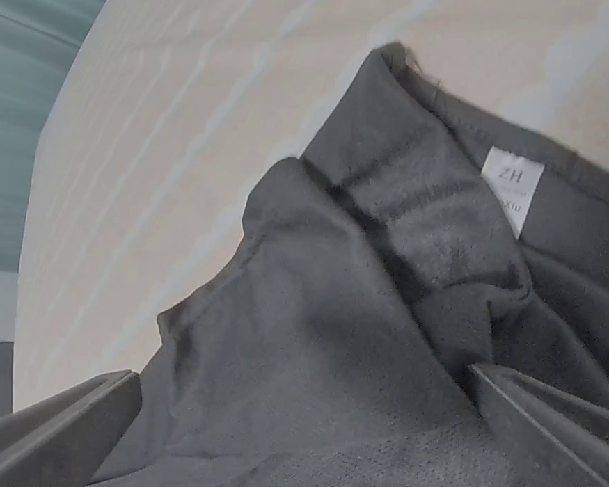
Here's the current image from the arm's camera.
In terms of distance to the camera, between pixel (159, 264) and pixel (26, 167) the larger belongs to pixel (26, 167).
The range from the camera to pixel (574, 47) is 10 cm.
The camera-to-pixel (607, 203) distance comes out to 9 cm.
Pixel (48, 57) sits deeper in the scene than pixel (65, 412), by 111 cm.
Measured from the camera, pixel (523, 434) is 7 cm away.
